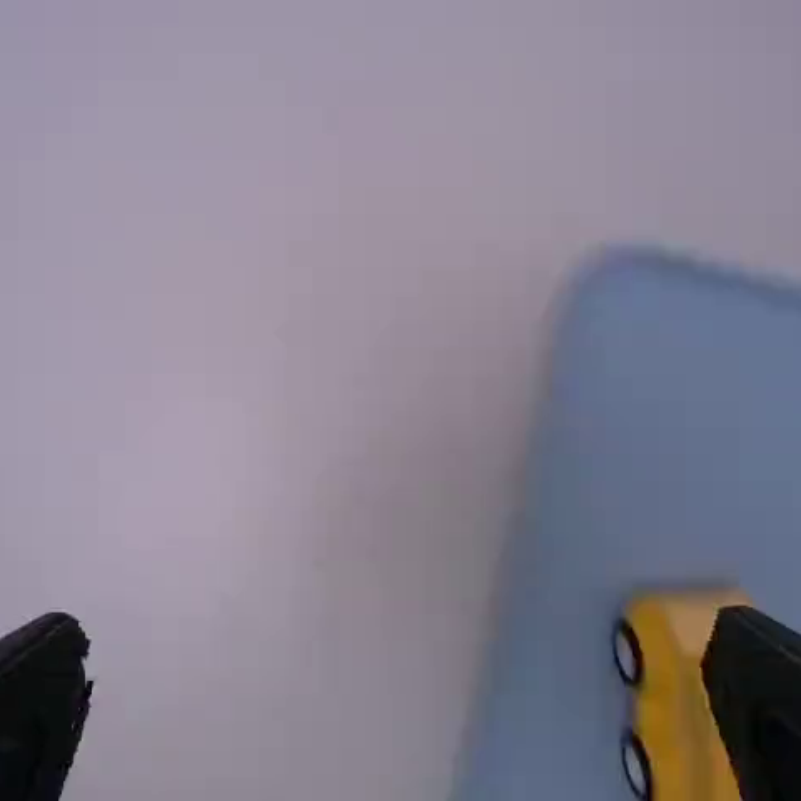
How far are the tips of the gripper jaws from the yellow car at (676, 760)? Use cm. I'd put it at 23.9 cm.
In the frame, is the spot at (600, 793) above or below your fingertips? The spot at (600, 793) appears below the fingertips in the frame.
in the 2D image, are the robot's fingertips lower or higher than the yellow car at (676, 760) The robot's fingertips are higher in the 2D image.
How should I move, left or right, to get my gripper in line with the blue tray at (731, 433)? My answer: right.
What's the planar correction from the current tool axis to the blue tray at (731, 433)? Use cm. It's 16.5 cm right and 7.8 cm down in the gripper's frame.
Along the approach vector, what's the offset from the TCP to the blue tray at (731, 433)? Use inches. 8.4 in forward.
